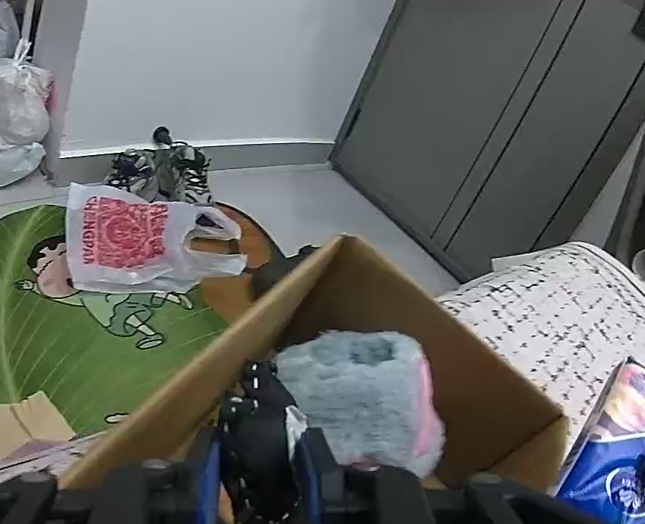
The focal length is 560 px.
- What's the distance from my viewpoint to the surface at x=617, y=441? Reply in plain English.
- 18.5 centimeters or so.
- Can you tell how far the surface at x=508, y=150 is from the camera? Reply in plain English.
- It's roughly 140.3 centimeters from the lens.
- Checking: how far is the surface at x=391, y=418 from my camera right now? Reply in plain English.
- I'd estimate 22.4 centimeters.
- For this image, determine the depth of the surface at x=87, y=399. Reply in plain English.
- Maybe 77.2 centimeters.
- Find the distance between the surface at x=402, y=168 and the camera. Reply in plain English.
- Around 164.7 centimeters.
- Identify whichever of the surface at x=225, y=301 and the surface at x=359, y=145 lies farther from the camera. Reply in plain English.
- That's the surface at x=359, y=145.
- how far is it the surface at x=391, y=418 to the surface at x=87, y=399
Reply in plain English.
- About 68.4 centimeters apart.
